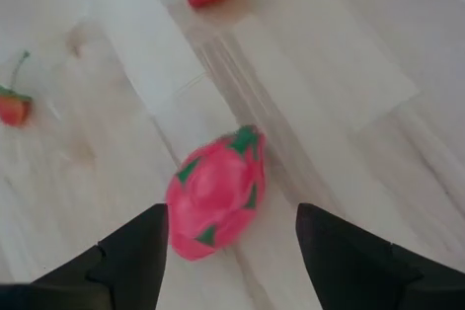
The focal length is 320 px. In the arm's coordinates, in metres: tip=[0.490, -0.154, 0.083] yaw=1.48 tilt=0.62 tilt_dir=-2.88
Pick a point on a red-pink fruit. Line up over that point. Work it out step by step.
Red-pink fruit: pixel (216, 192)
Going straight down, the gripper lands at: (251, 225)
Gap right in the image ≈ -0.014 m
Gap up in the image ≈ 0.016 m
Image right, in the arm's axes = (cos(yaw), sin(yaw)) = (cos(1.48), sin(1.48)) = (0.091, 0.996)
Image up, in the arm's axes = (-sin(yaw), cos(yaw)) = (-0.996, 0.091)
Move = gap right · image right + gap up · image up = -0.014 · (0.091, 0.996) + 0.016 · (-0.996, 0.091) = (-0.017, -0.012) m
Goal = tip + move = (0.490, -0.154) + (-0.017, -0.012) = (0.473, -0.166) m
Length of the move = √((-0.017)² + (-0.012)²) = 0.021 m
Lined up to begin with (within 0.02 m)? 0.021 ≥ 0.02, so no
